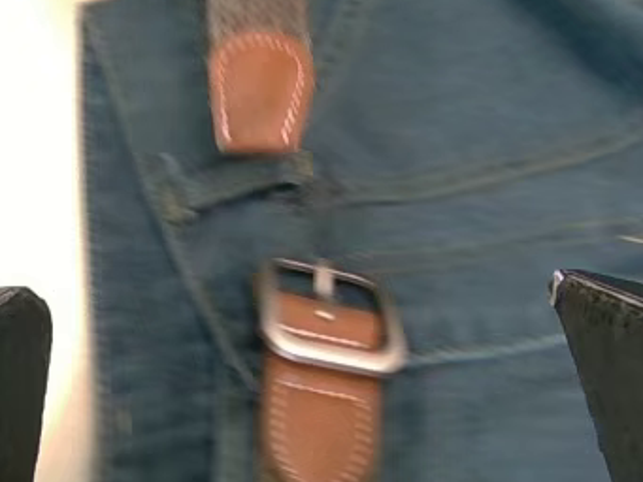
i need the depth for the point at (x=146, y=279)
A) 15.5 inches
B) 9.0 inches
Answer: B) 9.0 inches
What's the distance between the point at (x=146, y=279) and the point at (x=357, y=196)?
A) 2.1 inches
B) 3.0 inches
Answer: B) 3.0 inches
Which one's further back, the point at (x=244, y=140) or the point at (x=353, y=102)?
A) the point at (x=244, y=140)
B) the point at (x=353, y=102)
Answer: B) the point at (x=353, y=102)
